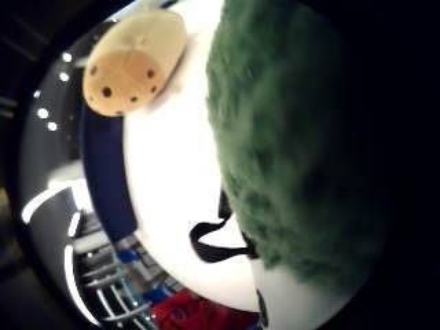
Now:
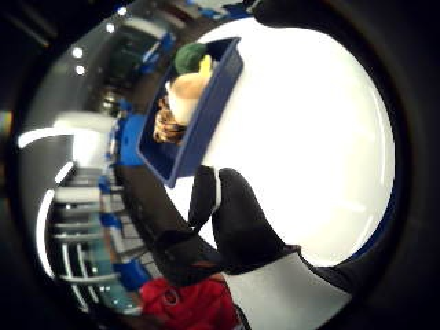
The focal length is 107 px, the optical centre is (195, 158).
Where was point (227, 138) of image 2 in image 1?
[136, 197]
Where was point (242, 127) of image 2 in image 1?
[139, 185]
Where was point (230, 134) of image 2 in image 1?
[136, 192]
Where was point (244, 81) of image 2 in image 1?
[128, 123]
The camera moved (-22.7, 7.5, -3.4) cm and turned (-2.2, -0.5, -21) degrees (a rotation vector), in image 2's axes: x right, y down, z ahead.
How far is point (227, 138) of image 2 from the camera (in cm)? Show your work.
Match in image 1: (136, 197)
Lens distortion: too large to triangulate
Depth by eye ≈ 24.8 cm
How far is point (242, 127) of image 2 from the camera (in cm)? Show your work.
Match in image 1: (139, 185)
Lens distortion: too large to triangulate
Depth by eye ≈ 22.6 cm
